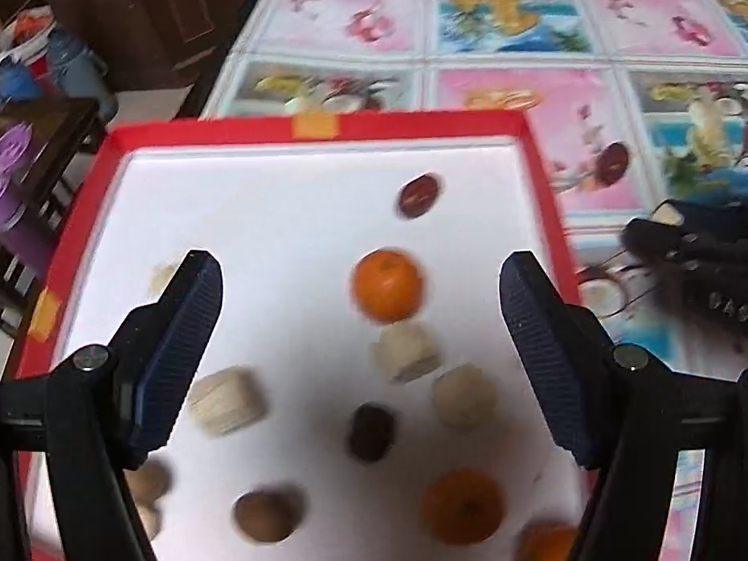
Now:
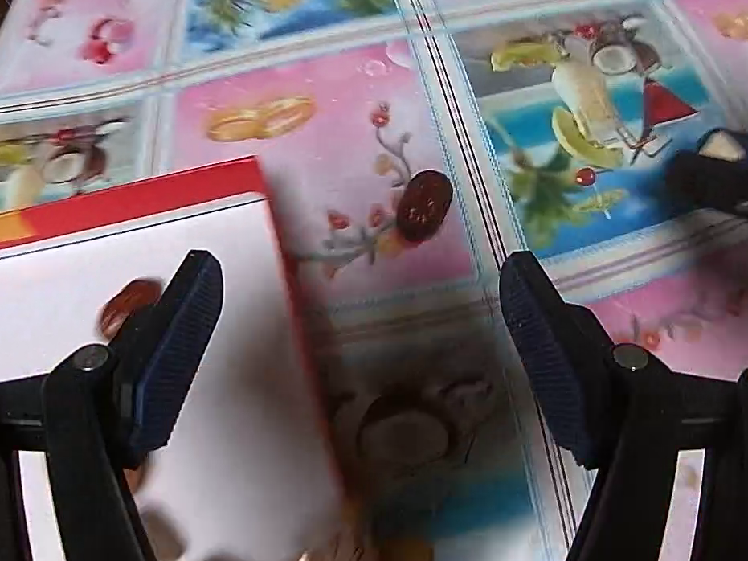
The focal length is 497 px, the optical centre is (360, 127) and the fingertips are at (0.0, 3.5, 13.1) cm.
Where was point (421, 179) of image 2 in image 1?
[613, 148]
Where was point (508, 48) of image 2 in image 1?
[662, 87]
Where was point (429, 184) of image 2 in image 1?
[617, 152]
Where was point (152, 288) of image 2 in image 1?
[439, 184]
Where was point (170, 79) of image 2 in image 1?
[432, 63]
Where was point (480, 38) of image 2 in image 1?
[645, 78]
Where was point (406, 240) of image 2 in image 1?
[600, 183]
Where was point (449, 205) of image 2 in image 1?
[627, 167]
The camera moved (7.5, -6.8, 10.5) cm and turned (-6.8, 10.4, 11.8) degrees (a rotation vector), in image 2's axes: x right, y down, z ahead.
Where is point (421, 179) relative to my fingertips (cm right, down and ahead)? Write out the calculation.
Match in image 1: (613, 148)
Lens distortion: noticeable, but triangulation still works here
Corrected for the turn = (613, 148) rotated by (6.8, -10.4, -11.8) degrees = (503, 50)
Disparity in y = 50 − 179 = -129 px
Pixels from centre = 50 − 127 = -77 px
Depth = (focal length × move down − pixels from centre × move ahead) ÷ disparity = (497 × (-6.8) − (-77) × 10.5) ÷ (-129) = (-3379.6 − (-808.5)) ÷ (-129) = -2571.1 ÷ (-129) = 19.9 cm
Right of the camera = (x − centre x) × depth ÷ focal length = (421 − 360) × 19.9 ÷ 497 = 2.4 cm
Down from the camera = (y − centre y) × depth ÷ focal length = (179 − 127) × 19.9 ÷ 497 = 2.1 cm
Offset = (right, down, depth) − fingertips = (2.4, 2.1, 19.9) − (0.0, 3.5, 13.1) = (2.4, -1.4, 6.8) cm
Would the fingertips close on that exact spot? no
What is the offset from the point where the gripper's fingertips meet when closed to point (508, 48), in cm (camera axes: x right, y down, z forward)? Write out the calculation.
Match in image 1: (662, 87)
Lens distortion: too large to triangulate
Depth ≈ 23.9 cm
Right of the camera ≈ 7.4 cm
Down from the camera ≈ -3.9 cm
Offset = (right, down, depth) − fingertips = (7.4, -3.9, 23.9) − (0.0, 3.5, 13.1) = (7.4, -7.4, 10.8) cm
Would the fingertips close on that exact spot? no
